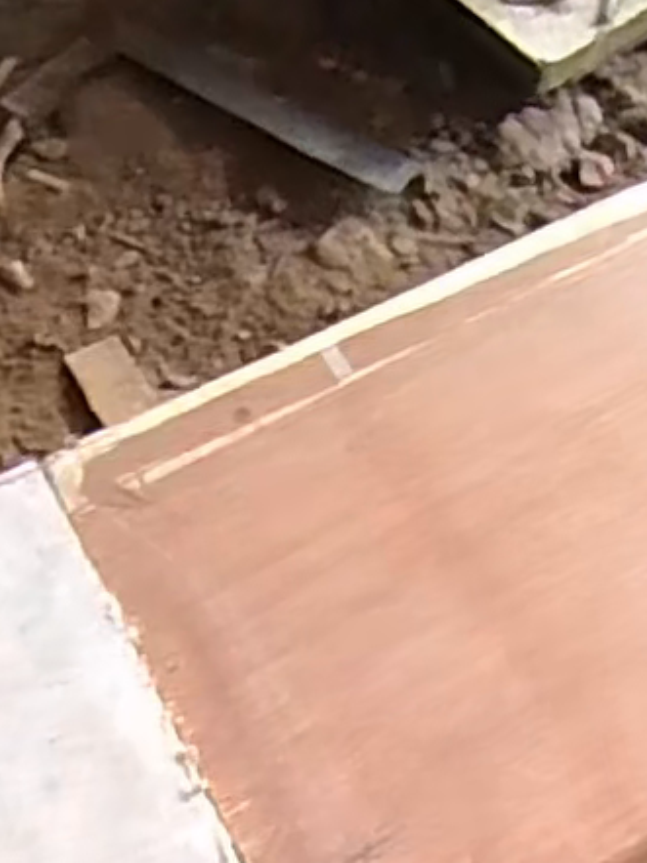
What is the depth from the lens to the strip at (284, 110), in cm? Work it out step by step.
Opposite edges: (120, 27), (408, 183)
Real span parallel to the image plane ≈ 20.6 cm
Span in pixels = √((408 − 120)² + (183 − 27)²) = 328 px
Focal length ≈ 1230 px
Distance = focal length × real span ÷ span in pixels = 1230 × 20.6 ÷ 328 = 77.2 cm
